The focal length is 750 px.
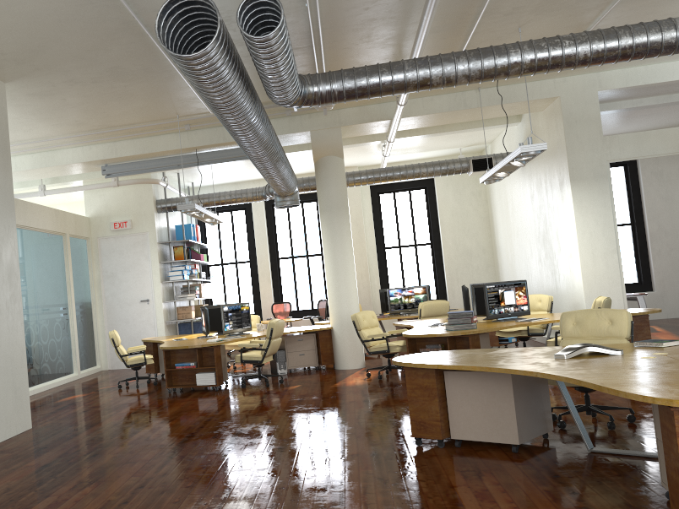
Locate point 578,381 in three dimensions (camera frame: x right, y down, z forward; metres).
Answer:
(1.43, 0.78, 5.12)

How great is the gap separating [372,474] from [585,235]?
820 cm

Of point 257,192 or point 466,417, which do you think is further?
point 257,192

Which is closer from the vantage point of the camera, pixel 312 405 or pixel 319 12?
pixel 319 12

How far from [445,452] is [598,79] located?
8475 mm

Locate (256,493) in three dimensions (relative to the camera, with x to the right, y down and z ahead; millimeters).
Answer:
(-593, 1736, 5449)

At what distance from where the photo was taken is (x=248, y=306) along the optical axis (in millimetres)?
13373

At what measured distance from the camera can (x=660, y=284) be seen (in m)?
19.9

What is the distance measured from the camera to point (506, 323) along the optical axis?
429 inches

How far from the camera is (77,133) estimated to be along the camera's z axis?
40.0ft

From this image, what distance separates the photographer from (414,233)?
2030 cm

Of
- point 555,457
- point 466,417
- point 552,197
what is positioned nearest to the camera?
point 555,457

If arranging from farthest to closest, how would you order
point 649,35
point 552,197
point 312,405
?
1. point 552,197
2. point 312,405
3. point 649,35

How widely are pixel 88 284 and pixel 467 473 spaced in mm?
12066

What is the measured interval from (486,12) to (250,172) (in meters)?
10.1

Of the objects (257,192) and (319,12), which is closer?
(319,12)

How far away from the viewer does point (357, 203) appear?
19797mm

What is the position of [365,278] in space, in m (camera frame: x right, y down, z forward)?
(0.61, 0.60, 19.72)

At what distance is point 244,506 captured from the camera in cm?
511

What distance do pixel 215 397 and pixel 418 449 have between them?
184 inches

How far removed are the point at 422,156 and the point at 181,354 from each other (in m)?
9.90

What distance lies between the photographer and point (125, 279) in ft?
53.6

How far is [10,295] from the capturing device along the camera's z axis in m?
8.54
